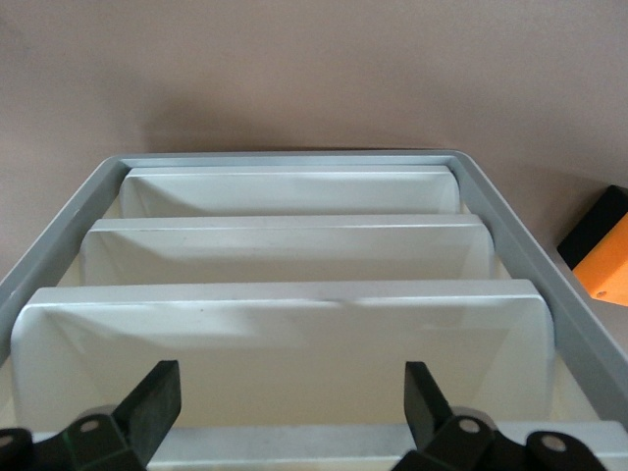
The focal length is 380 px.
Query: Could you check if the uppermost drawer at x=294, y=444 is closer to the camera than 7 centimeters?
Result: No
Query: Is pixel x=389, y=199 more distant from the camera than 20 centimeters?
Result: Yes
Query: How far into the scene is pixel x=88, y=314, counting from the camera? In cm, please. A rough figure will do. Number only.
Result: 19
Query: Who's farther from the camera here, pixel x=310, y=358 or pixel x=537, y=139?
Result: pixel x=537, y=139
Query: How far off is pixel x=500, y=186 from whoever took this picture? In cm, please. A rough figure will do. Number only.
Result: 33
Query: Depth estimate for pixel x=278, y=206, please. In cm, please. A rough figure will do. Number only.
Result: 31
